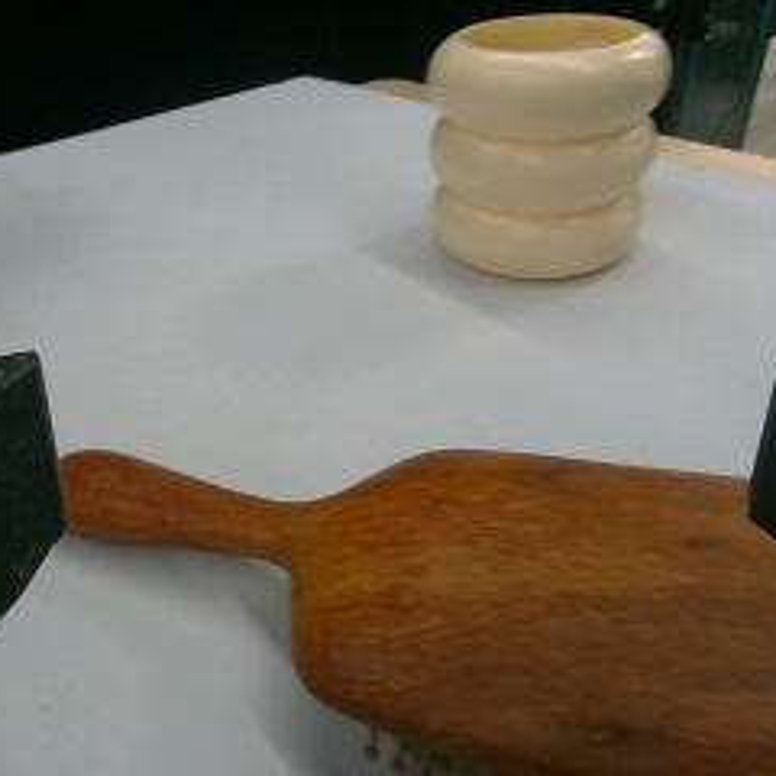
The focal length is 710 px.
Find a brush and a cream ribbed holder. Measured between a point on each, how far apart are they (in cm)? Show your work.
Brush: pixel (557, 619), depth ≈ 13.4 cm
Cream ribbed holder: pixel (548, 82), depth ≈ 27.5 cm
Offset across the image ≈ 16.8 cm
Depth offset = 27.5 - 13.4 = 14.1 cm
Distance = √(offset across the image² + depth offset²) = √(16.8² + 14.1²) = 21.9 cm
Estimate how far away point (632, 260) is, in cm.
34.3
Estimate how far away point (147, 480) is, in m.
0.206
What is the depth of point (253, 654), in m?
0.184
